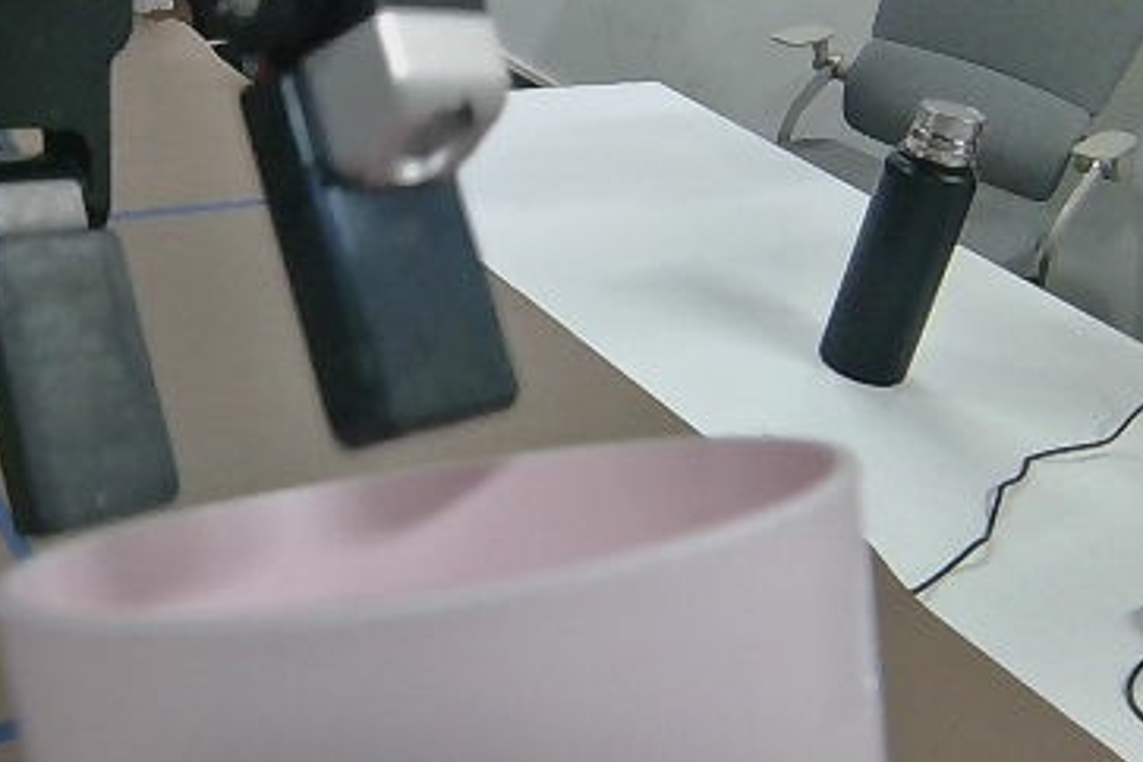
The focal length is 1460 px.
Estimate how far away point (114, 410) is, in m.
0.26
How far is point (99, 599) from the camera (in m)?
0.15
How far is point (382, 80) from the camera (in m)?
0.17
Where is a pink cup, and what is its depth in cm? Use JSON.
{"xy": [536, 706], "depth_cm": 10.7}
